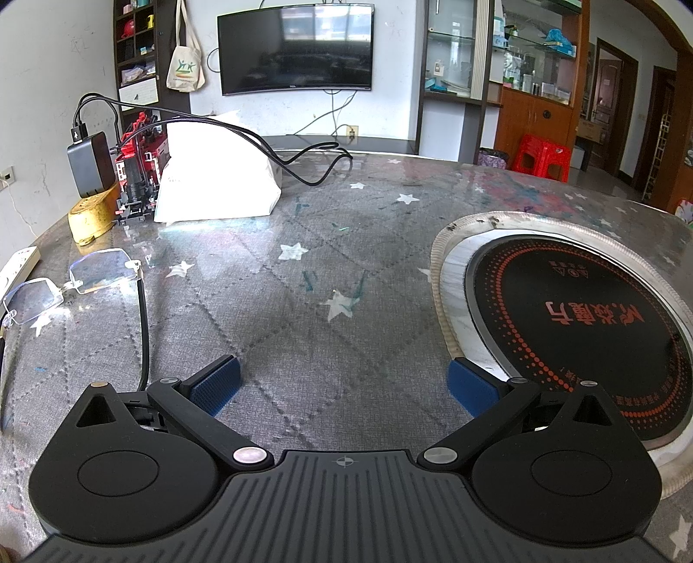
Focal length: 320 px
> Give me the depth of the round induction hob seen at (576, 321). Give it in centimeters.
20 cm
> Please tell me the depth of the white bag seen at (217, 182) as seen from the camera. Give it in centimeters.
28 cm
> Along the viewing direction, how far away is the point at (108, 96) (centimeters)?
150 cm
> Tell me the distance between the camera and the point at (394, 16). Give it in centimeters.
158 cm
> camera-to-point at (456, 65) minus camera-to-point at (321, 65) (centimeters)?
-29 cm
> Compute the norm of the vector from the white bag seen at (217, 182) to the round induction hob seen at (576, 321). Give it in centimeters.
33 cm
